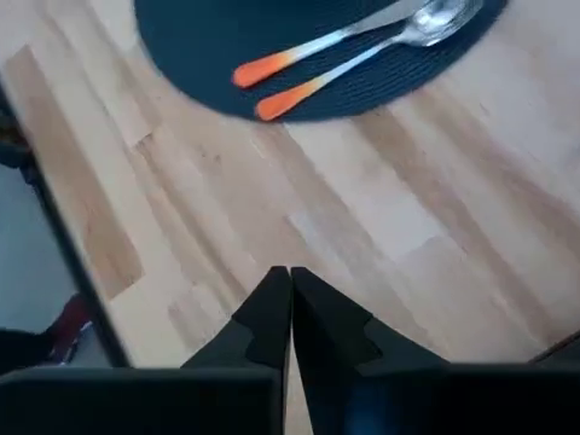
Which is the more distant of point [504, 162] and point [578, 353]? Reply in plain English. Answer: It would be point [504, 162].
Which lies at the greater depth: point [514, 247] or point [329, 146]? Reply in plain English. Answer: Point [329, 146], I'd say.
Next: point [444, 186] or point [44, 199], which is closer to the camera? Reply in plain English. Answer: Point [444, 186], by the look of it.
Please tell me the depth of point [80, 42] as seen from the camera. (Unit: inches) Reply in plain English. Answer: Estimated at 16.7 inches.
